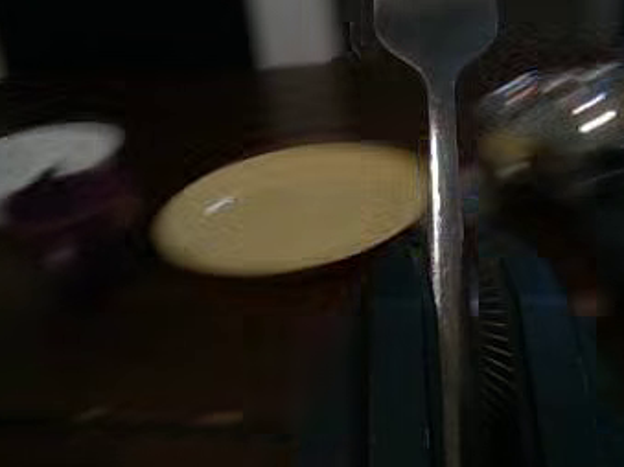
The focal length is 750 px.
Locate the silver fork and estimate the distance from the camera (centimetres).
x=437, y=61, 11.8 cm
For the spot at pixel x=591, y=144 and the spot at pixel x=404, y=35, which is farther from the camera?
The spot at pixel x=591, y=144
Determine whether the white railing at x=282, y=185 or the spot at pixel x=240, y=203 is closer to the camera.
The camera can't see the white railing from here.
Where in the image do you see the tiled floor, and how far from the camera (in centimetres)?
This photo doesn't show any tiled floor.
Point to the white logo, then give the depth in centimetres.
I don't see a white logo.
